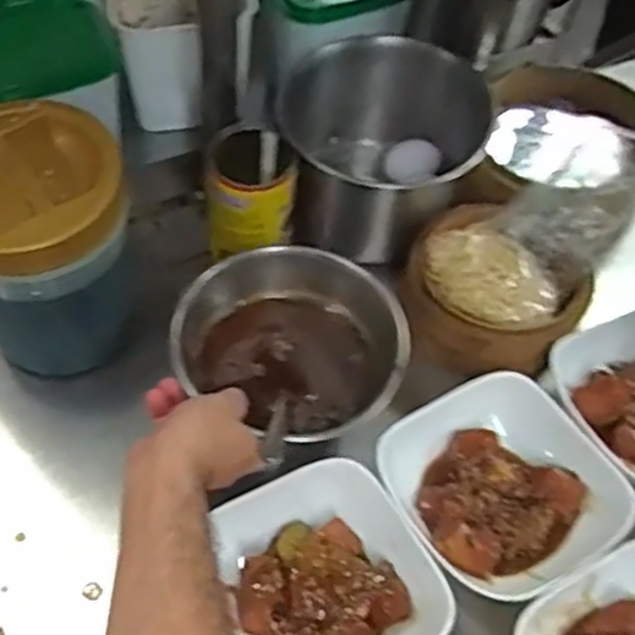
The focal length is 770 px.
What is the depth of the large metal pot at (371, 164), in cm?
68.9
